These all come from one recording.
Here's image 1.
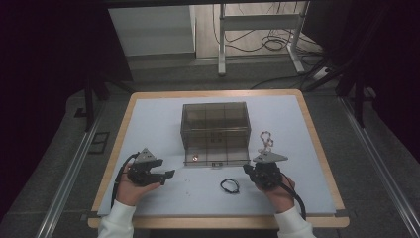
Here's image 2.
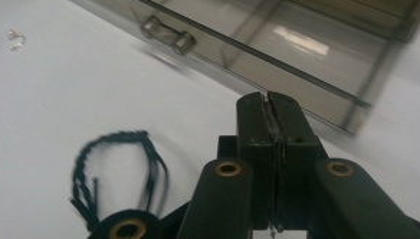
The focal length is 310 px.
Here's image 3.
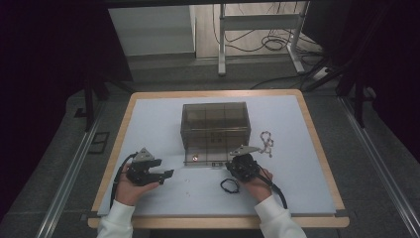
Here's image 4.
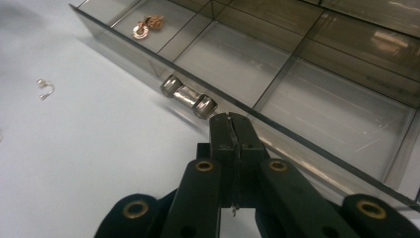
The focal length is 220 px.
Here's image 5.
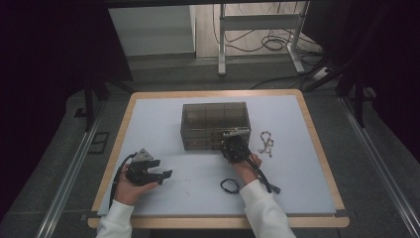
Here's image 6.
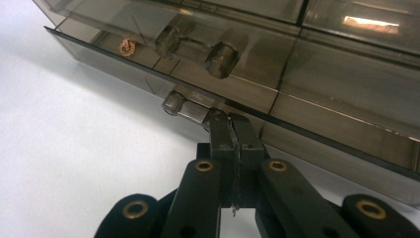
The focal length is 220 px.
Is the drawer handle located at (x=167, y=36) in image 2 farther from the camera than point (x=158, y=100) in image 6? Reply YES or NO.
YES
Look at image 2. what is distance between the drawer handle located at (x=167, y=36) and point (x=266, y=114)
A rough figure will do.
108mm
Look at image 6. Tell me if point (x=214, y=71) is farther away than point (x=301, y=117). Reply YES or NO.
NO
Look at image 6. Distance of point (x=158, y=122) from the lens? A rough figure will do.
136mm
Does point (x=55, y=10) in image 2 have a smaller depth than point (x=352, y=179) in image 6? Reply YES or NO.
NO
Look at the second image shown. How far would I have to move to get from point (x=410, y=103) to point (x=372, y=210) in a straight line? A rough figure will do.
124mm
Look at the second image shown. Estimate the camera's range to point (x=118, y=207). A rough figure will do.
151mm
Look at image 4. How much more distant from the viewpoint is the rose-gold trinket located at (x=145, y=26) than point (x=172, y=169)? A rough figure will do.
55mm
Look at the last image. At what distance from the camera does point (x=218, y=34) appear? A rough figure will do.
82mm
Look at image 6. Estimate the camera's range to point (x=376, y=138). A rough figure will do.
95mm
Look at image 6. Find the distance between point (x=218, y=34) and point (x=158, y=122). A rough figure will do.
74mm
